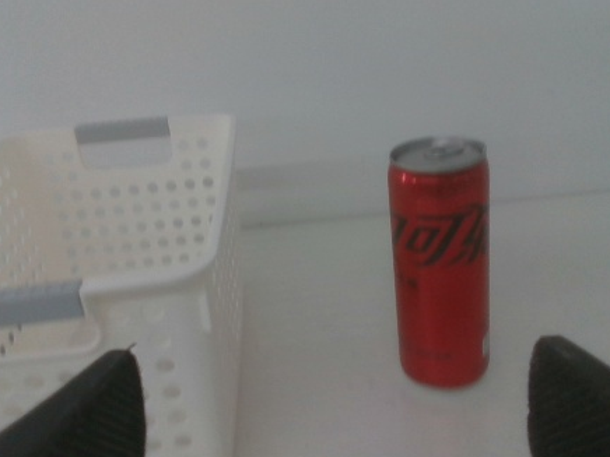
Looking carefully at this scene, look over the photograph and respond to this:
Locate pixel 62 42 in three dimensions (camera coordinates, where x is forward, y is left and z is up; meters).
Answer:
(0.569, 0.214, 0.165)

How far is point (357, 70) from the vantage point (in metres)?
0.58

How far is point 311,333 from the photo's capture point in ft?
1.55

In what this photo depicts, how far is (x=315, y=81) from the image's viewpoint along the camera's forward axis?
589 mm

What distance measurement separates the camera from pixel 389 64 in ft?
1.91

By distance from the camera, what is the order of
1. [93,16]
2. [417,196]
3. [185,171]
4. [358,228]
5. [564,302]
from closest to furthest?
[417,196] → [564,302] → [185,171] → [93,16] → [358,228]

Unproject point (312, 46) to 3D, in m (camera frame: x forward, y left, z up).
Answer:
(0.573, -0.007, 0.165)

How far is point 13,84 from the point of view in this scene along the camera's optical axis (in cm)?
58.6

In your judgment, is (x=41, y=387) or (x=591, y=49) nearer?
(x=41, y=387)

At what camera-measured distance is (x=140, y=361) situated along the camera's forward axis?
0.29 meters

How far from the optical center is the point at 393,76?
586 millimetres

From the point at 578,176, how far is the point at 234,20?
370 mm

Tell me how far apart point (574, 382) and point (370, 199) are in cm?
55.0

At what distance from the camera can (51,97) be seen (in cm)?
59.3

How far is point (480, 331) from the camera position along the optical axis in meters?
0.37

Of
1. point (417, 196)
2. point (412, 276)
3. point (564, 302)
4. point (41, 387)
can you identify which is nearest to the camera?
point (41, 387)

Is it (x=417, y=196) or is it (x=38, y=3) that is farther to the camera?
(x=38, y=3)

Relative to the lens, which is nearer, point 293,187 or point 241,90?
point 241,90

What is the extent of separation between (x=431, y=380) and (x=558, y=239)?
243 mm

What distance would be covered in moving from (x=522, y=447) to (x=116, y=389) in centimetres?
30.3

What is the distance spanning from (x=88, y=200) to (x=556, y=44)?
43.4 centimetres

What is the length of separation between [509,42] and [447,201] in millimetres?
319

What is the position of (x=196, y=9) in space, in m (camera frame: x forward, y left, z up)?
(0.557, 0.094, 0.192)
